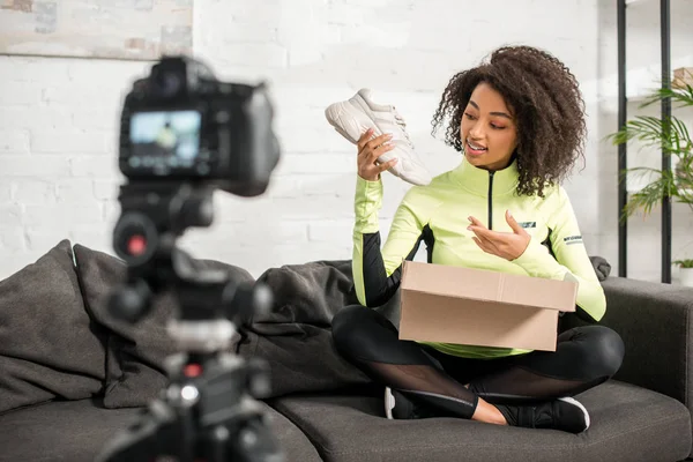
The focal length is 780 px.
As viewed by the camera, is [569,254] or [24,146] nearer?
[569,254]

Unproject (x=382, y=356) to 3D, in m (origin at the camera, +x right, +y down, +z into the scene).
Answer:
(0.09, 0.29, 1.83)

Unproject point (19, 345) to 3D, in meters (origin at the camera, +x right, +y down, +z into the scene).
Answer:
(-0.77, 0.27, 1.83)

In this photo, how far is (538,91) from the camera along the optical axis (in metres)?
1.91

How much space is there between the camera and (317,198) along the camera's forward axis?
8.92 feet

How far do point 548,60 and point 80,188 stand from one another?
4.75 feet

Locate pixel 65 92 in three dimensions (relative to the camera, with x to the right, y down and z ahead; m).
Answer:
(-0.87, -0.43, 2.41)

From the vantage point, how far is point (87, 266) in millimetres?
2000

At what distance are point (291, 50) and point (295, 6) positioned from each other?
149 millimetres

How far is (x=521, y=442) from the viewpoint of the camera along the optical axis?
5.55ft

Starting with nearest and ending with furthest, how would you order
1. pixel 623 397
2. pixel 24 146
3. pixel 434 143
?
pixel 623 397
pixel 24 146
pixel 434 143

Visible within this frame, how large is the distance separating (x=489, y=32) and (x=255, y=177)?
7.68 ft

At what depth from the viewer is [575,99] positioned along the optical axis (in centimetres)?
201

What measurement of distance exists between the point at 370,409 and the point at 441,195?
1.89ft

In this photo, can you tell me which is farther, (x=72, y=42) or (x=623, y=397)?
(x=72, y=42)

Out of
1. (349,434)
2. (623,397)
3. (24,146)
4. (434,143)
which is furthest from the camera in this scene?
(434,143)

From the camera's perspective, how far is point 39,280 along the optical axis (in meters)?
1.92

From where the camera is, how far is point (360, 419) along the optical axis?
1.75 m

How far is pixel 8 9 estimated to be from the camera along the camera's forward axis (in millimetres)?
2338

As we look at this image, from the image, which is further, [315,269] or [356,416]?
[315,269]

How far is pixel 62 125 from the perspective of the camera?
95.2 inches

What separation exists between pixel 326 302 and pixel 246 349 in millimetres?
264

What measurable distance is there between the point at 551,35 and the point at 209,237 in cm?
152
